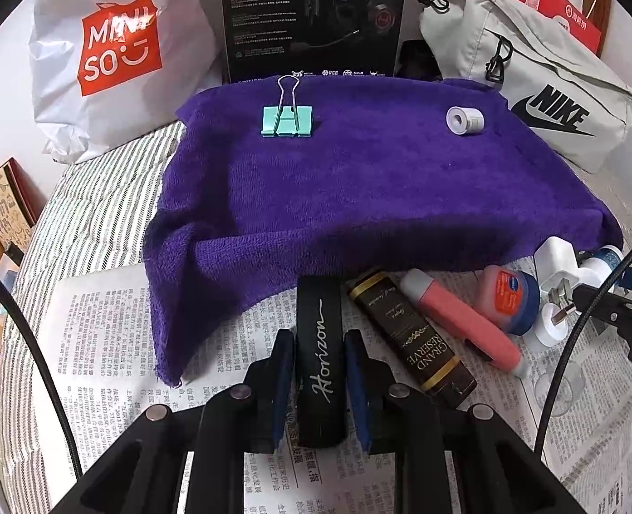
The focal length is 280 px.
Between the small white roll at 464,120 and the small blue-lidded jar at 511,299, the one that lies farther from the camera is the small white roll.
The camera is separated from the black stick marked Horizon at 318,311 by 122 mm.
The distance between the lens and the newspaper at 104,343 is 114 mm.
